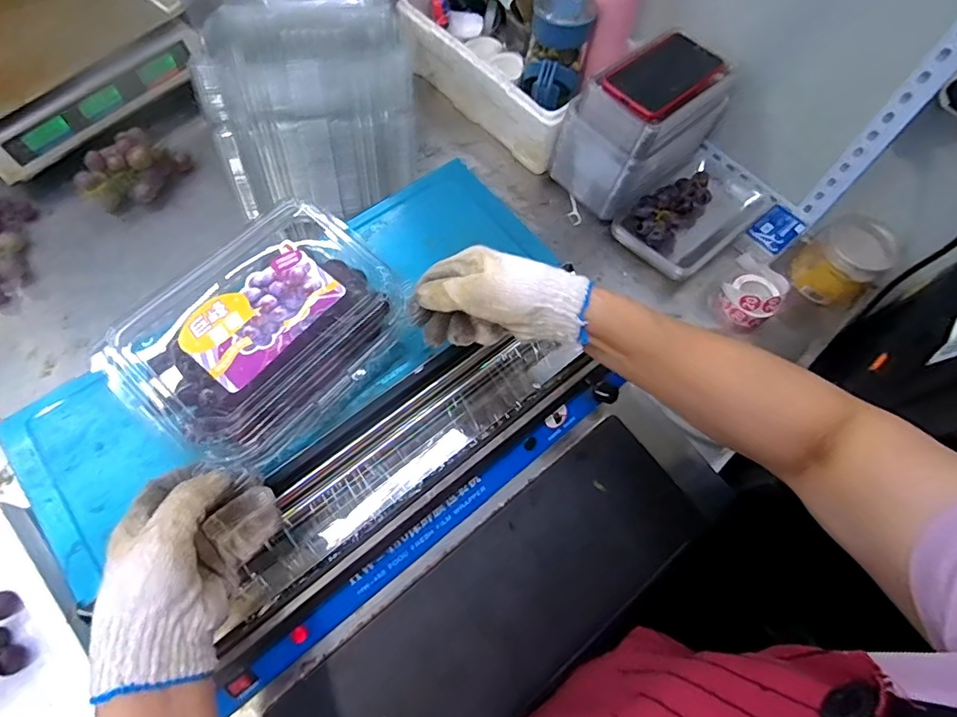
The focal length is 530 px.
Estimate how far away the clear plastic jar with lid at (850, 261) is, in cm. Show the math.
Endpoints: (803, 297), (882, 226)
Real size ≈ 13.8 cm
Apparent size = √((882 - 803)² + (297 - 226)²) = 106 px
Distance = focal length · real size / apparent size = 530 · 13.8 / 106 = 69.0 cm
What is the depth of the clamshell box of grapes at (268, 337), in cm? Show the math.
Endpoints: (161, 429), (366, 247)
Real size ≈ 20.8 cm
Apparent size = √((366 - 161)² + (429 - 247)²) = 274 px
Distance = focal length · real size / apparent size = 530 · 20.8 / 274 = 40.2 cm
